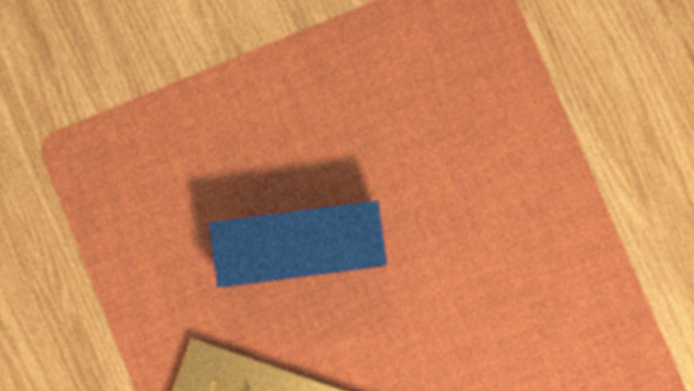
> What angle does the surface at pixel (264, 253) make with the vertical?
90 deg
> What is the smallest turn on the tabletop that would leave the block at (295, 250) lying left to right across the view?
8 deg
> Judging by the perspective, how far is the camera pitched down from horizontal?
84 deg
